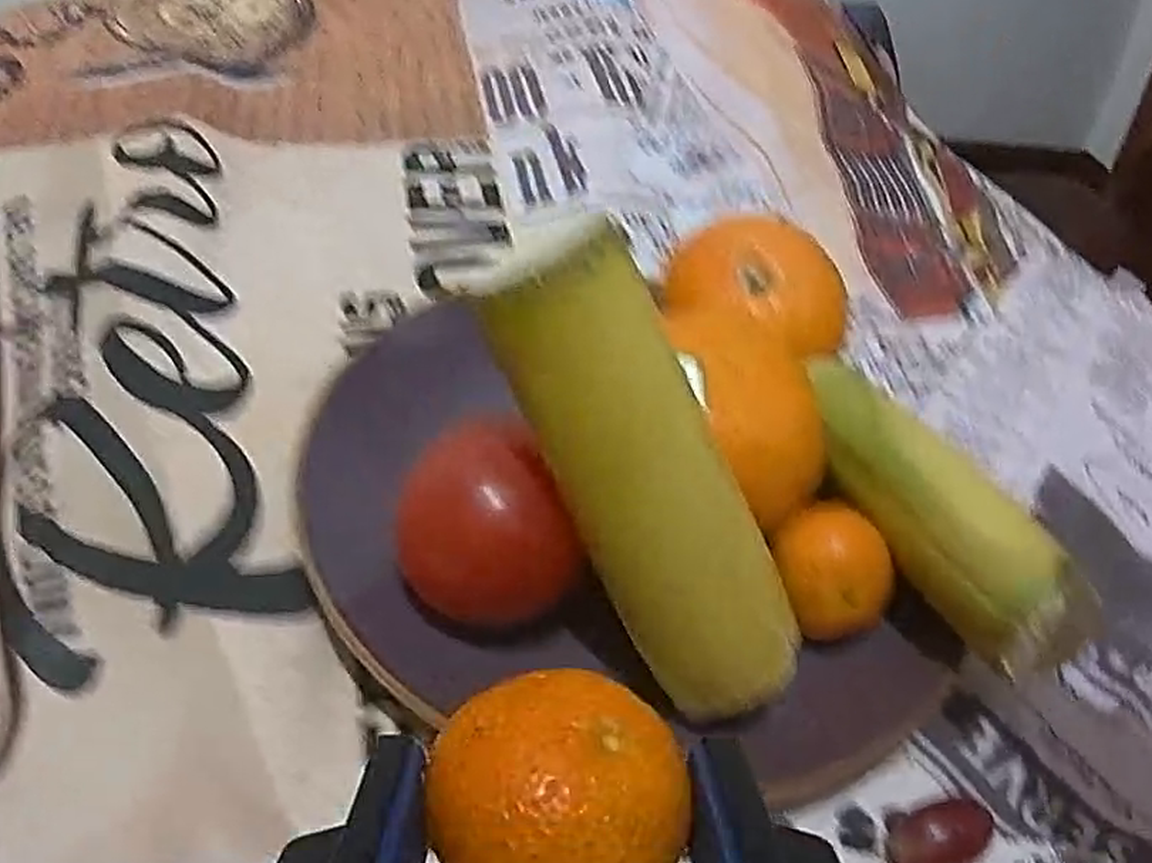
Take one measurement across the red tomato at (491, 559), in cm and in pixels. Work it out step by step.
Actual span: about 4.9 cm
Opposite edges: (435, 436), (523, 627)
Span in pixels = sqrt((523 - 435)^2 + (627 - 436)^2) = 210 px
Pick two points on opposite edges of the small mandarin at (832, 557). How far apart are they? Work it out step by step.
Actual span: about 3.6 cm
Opposite edges: (815, 504), (858, 635)
Span in pixels = sqrt((858 - 815)^2 + (635 - 504)^2) = 138 px
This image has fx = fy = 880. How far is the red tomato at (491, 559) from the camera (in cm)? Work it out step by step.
Depth = focal length * actual span / span in pixels = 880 * 4.9 / 210 = 20.5 cm
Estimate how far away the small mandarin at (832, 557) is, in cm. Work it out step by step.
Depth = focal length * actual span / span in pixels = 880 * 3.6 / 138 = 23.0 cm
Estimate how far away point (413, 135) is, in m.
0.39
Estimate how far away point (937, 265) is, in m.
0.36
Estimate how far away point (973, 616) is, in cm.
19.6
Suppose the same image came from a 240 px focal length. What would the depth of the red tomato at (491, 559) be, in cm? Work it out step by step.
Depth = focal length * actual span / span in pixels = 240 * 4.9 / 210 = 5.6 cm
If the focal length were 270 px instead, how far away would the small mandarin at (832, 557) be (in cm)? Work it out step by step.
Depth = focal length * actual span / span in pixels = 270 * 3.6 / 138 = 7.0 cm
